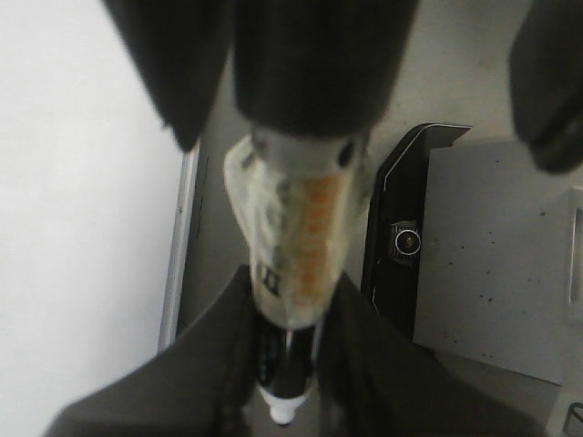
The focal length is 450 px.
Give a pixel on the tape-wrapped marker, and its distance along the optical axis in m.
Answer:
[286,365], 0.107 m

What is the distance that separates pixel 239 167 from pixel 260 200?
11 mm

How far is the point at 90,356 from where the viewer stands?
13.53 inches

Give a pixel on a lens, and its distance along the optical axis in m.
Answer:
(407, 238), 0.875 m

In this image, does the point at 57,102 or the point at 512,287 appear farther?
the point at 512,287

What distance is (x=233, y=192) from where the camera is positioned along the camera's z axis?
3.62 inches

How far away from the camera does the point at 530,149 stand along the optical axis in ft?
0.235

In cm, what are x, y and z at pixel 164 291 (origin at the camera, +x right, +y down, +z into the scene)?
(-11.4, 8.4, 40.0)

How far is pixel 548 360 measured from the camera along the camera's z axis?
1.698ft

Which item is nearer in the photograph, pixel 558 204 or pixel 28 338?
pixel 28 338

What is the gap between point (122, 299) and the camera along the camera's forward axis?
365 millimetres

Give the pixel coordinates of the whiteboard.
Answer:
[81,227]

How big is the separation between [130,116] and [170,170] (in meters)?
0.059

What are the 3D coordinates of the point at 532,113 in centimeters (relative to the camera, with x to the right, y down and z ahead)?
(3.5, -1.2, 6.6)

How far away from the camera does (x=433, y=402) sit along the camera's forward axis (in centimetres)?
6.5

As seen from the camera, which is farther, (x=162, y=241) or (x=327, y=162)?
(x=162, y=241)

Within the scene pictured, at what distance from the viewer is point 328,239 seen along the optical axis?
0.083 m

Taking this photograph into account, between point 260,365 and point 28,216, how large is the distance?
259mm

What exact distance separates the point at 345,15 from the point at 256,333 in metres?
0.075

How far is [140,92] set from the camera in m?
0.373
